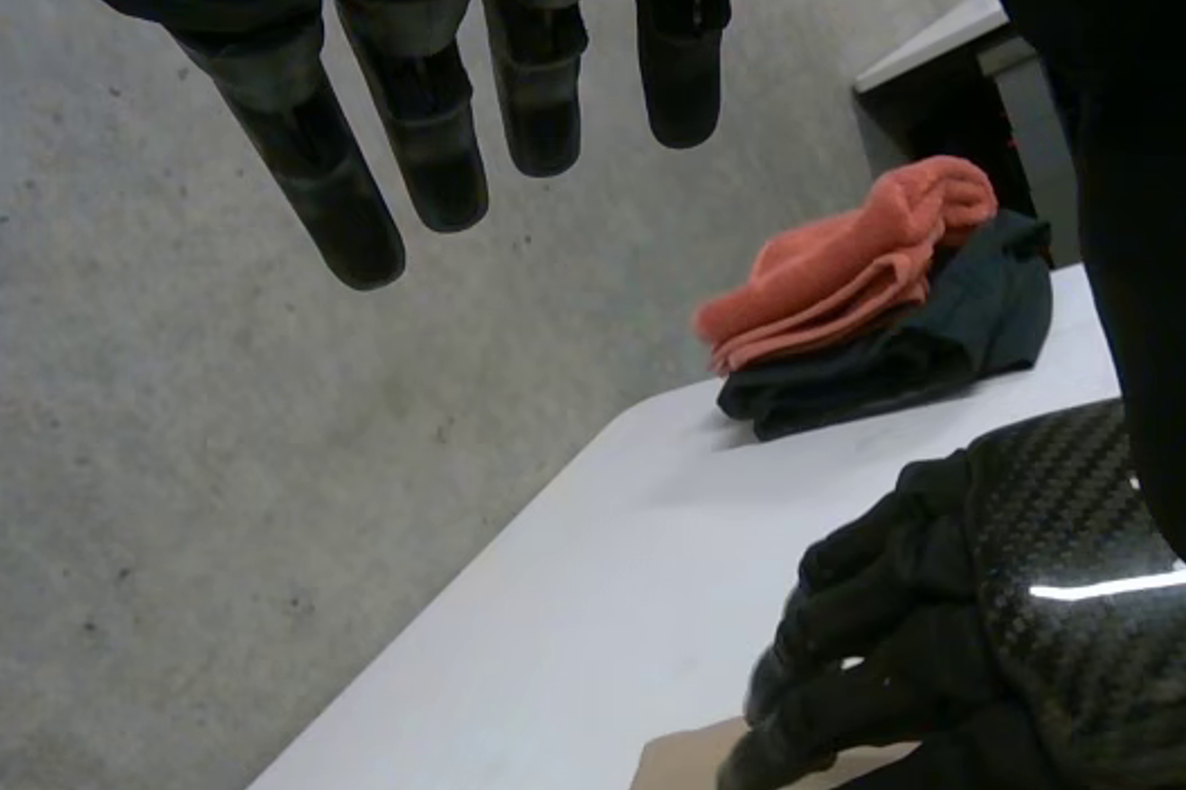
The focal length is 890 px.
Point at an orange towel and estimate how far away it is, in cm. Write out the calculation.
Position in the image: (829, 275)
Opposite edges: (714, 348), (990, 187)
Apparent span = √((990 - 714)² + (348 - 187)²) = 320 px
True span ≈ 23.7 cm
Distance = focal length · true span / apparent span = 890 · 23.7 / 320 = 65.9 cm
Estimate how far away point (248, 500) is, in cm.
65.5
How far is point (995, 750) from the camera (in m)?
0.171
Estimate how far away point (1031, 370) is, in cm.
58.4
